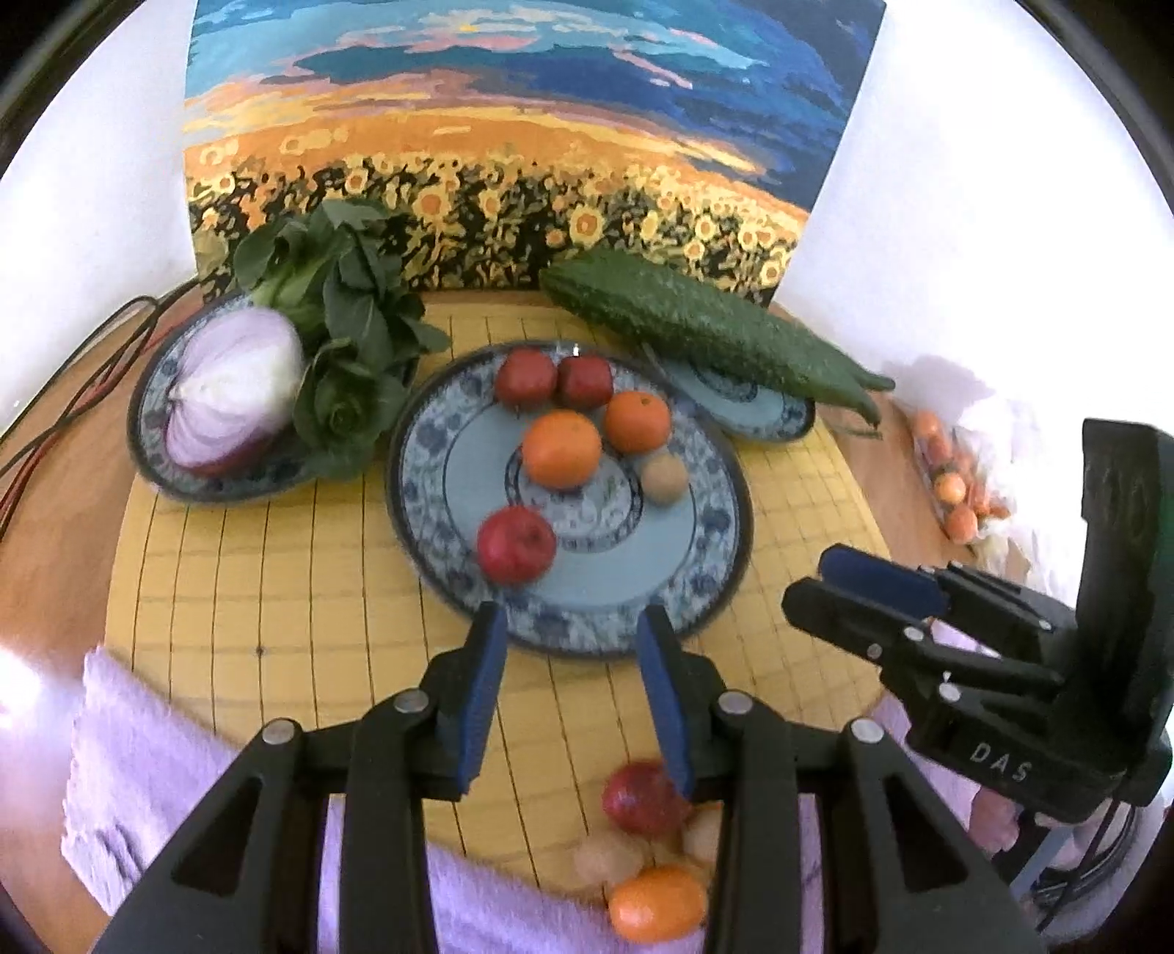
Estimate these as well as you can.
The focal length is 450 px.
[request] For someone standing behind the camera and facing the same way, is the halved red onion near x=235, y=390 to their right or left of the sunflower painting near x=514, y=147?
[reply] Left.
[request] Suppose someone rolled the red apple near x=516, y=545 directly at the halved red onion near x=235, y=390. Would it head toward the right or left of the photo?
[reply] Left.
